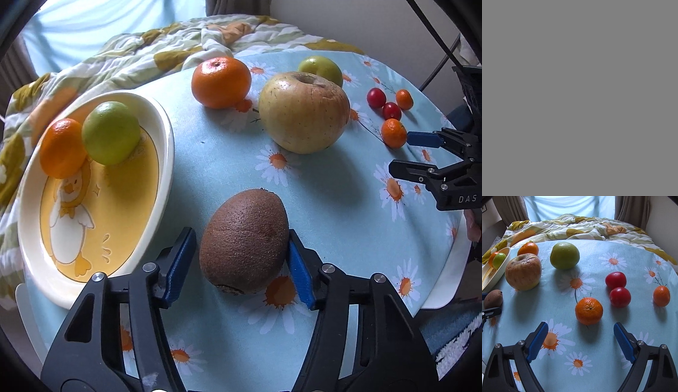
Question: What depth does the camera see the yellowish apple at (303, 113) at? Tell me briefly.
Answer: The distance between the lens and the yellowish apple at (303, 113) is 10.6 cm.

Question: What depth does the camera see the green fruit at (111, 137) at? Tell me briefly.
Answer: The distance between the lens and the green fruit at (111, 137) is 11.0 cm.

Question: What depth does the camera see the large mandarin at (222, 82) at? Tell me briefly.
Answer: The distance between the lens and the large mandarin at (222, 82) is 14.2 cm.

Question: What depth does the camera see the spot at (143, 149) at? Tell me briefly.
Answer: The distance between the lens and the spot at (143, 149) is 14.4 cm.

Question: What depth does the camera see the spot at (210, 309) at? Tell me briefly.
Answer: The distance between the lens and the spot at (210, 309) is 10.3 cm.

